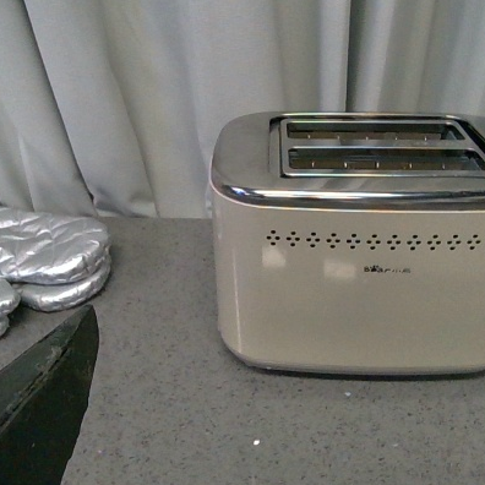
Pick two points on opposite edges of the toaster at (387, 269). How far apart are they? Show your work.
Real span ≈ 22.3 cm
Endpoints: (386, 374), (390, 114)
Apparent span = √((390 − 386)² + (374 − 114)²) = 260 px
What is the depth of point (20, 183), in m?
0.63
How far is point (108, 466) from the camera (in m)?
0.35
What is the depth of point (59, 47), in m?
0.51
